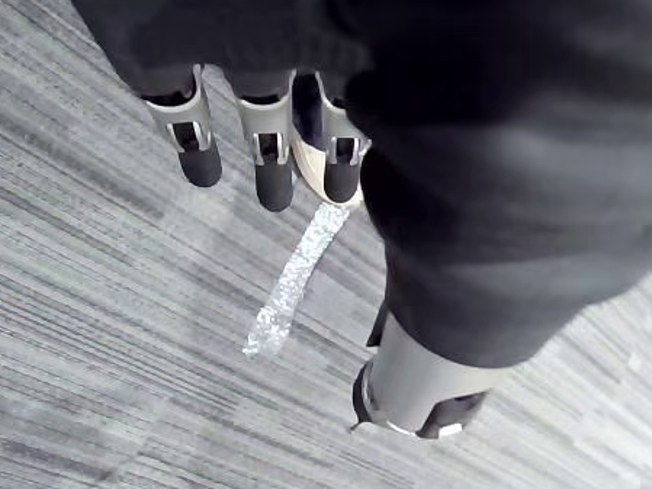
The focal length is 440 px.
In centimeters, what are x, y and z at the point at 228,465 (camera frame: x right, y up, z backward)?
(-14.0, -31.7, -61.8)

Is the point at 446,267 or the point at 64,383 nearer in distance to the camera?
the point at 446,267

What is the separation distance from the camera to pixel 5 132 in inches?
19.41

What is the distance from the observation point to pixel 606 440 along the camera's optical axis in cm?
101.9

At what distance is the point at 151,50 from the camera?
0.276ft

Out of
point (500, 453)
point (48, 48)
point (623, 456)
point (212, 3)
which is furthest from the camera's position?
point (623, 456)

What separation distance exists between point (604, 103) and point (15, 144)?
0.591m

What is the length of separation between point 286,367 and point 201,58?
0.608 metres

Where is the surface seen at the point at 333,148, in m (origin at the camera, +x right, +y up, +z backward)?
(0.002, 0.031, -0.145)

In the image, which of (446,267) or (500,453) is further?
(500,453)

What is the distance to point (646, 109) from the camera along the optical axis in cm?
5.5

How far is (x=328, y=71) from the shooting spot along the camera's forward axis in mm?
78

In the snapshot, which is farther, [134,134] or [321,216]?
[321,216]

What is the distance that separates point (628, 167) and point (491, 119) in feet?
0.068

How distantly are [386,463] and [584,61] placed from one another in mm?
801

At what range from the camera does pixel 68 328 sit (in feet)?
1.729

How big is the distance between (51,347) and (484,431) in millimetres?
753

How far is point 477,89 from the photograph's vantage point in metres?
0.060

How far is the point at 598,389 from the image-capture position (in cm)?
99.9

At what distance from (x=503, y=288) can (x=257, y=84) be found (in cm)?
9.2

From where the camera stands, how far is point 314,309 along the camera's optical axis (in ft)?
2.178

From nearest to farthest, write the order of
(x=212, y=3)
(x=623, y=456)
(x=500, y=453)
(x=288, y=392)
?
(x=212, y=3) < (x=288, y=392) < (x=500, y=453) < (x=623, y=456)

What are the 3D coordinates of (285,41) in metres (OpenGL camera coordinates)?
(-0.007, 0.033, -0.074)
